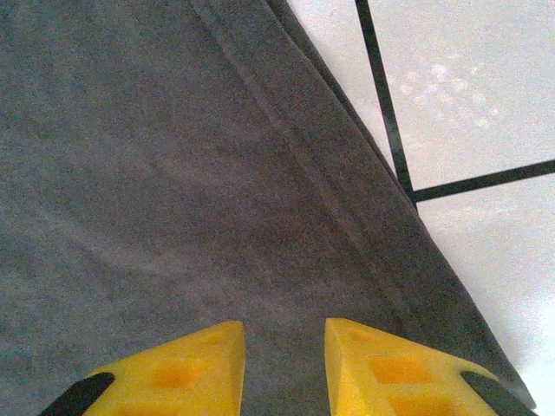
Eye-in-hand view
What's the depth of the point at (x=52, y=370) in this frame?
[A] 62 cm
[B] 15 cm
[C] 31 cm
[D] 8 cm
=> B
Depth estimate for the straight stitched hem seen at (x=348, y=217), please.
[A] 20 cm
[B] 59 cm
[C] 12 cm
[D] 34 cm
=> C
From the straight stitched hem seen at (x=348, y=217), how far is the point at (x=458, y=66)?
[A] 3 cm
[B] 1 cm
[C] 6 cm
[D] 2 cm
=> C
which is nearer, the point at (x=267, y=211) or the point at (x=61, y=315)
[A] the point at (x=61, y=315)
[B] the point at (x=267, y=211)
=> B
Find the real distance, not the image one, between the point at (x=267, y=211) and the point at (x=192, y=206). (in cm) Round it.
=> 3 cm
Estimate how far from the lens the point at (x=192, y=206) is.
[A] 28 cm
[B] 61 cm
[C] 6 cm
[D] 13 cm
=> D
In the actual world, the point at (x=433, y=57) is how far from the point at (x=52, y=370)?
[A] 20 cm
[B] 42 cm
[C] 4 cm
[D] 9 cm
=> A
